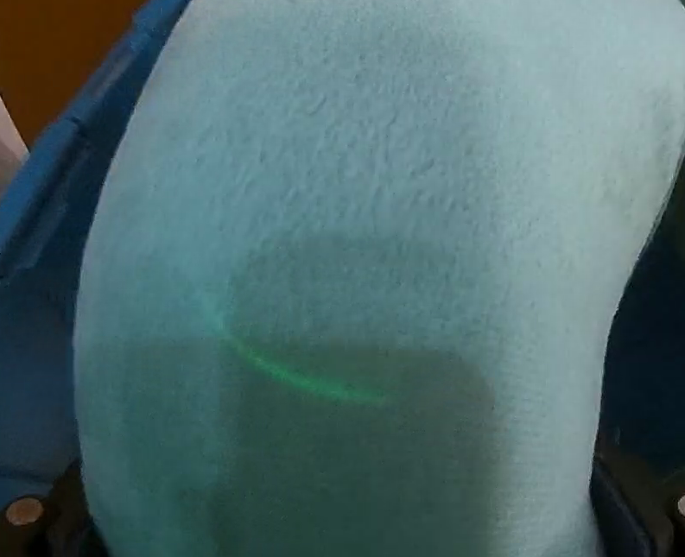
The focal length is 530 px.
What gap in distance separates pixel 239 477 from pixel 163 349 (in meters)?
0.020

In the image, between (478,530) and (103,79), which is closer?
(478,530)

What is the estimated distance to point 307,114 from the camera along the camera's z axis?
6.8cm

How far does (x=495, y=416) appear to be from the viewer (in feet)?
0.215

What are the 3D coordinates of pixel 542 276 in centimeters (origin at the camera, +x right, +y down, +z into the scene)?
(2.7, 0.0, 6.9)

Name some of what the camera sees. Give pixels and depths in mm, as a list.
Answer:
- teal U-shaped neck pillow [382, 191]: 66 mm

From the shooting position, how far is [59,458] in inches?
7.14

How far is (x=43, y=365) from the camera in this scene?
0.542ft

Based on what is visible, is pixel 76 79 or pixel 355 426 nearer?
pixel 355 426

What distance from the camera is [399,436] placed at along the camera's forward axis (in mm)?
64

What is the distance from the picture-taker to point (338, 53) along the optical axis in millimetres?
68

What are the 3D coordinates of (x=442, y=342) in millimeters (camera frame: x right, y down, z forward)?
(12, 8, 65)

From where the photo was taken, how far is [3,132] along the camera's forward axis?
864mm

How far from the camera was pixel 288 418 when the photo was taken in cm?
6.6

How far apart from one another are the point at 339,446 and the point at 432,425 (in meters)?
0.012

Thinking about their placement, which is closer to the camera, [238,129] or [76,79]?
[238,129]
